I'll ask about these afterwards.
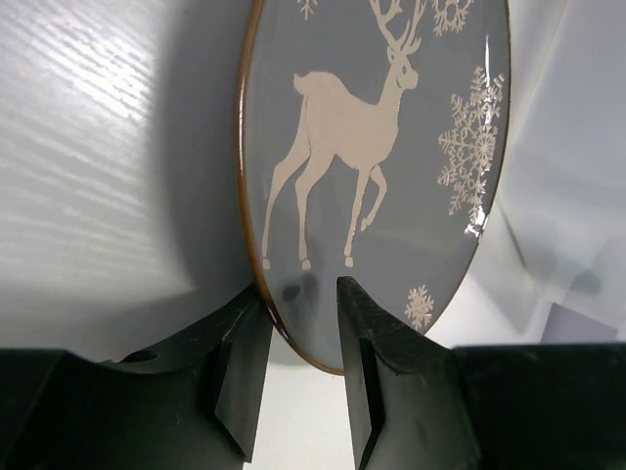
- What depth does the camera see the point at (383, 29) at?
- I'd estimate 15.6 centimetres.
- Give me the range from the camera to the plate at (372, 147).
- The depth is 16.9 centimetres.
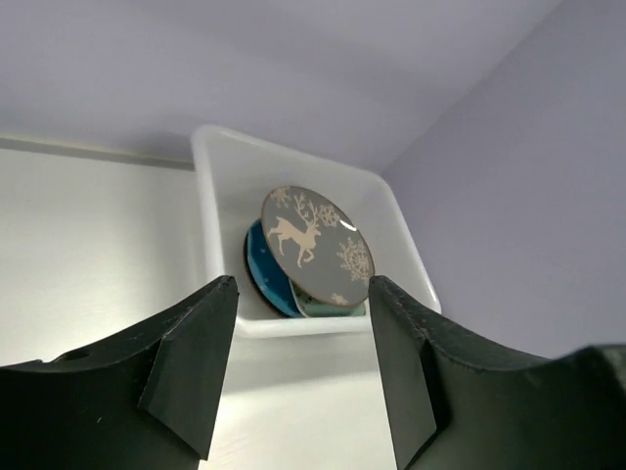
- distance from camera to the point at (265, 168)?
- Approximately 62.0 centimetres.
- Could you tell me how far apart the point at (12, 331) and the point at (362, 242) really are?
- roughly 48.7 centimetres
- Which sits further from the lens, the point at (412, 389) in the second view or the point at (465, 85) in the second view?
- My answer is the point at (465, 85) in the second view.
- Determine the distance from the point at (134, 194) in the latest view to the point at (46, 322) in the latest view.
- That's roughly 22.0 centimetres.
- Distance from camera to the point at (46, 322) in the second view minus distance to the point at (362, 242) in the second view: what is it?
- About -25.5 centimetres.
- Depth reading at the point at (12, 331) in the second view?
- 38.6 centimetres from the camera.
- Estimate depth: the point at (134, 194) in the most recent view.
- 56.1 centimetres or so.
